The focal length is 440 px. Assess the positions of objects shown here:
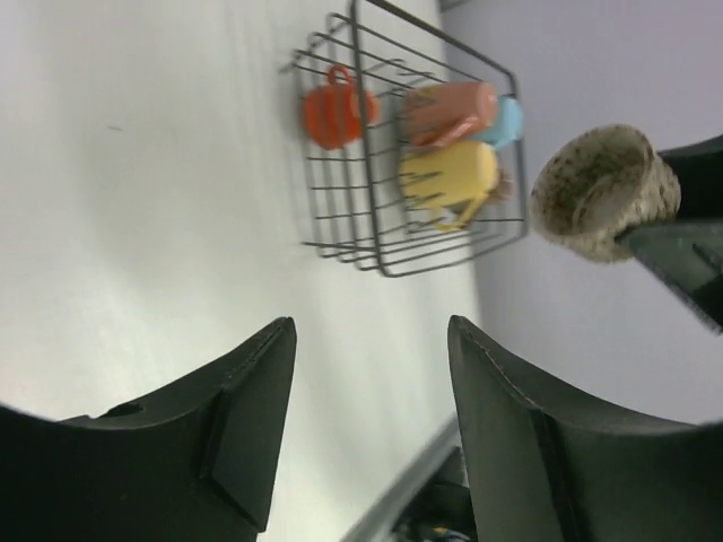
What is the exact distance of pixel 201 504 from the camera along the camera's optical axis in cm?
7.1

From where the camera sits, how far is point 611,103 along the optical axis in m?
0.666

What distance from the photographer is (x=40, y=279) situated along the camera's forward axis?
27.9 centimetres

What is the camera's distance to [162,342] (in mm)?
342

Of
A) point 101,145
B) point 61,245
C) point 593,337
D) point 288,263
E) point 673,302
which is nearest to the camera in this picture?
point 61,245

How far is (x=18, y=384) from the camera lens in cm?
26.9

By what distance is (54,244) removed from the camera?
0.939ft

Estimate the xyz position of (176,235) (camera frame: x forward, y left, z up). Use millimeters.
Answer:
(354, 153, 29)

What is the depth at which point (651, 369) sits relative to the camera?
722 mm

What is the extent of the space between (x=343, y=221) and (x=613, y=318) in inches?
20.21

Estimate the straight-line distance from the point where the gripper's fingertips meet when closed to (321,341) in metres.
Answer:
0.344

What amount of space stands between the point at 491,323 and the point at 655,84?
1.572 feet

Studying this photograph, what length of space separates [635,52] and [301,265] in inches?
22.90

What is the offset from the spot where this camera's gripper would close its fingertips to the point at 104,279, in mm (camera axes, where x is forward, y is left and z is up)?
(160, 187, 14)

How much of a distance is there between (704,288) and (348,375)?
370 millimetres

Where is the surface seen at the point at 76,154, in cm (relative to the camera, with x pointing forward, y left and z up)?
(29.7, 19.8, 8.0)

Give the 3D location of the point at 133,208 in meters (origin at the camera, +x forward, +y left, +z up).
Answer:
(0.327, 0.174, 0.047)

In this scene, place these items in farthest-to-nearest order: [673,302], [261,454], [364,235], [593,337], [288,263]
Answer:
[593,337], [673,302], [364,235], [288,263], [261,454]

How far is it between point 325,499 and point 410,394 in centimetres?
19.6

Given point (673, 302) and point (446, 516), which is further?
point (673, 302)

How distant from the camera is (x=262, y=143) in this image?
16.74 inches

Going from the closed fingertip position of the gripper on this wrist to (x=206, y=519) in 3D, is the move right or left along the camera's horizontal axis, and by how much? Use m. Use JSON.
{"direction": "left", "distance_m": 0.028}

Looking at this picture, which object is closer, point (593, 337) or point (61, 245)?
point (61, 245)

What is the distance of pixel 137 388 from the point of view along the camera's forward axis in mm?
325

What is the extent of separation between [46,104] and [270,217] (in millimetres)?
195

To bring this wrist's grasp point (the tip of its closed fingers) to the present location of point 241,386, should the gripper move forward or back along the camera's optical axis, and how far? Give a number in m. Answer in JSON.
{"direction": "back", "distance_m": 0.059}

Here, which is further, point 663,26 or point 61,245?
point 663,26
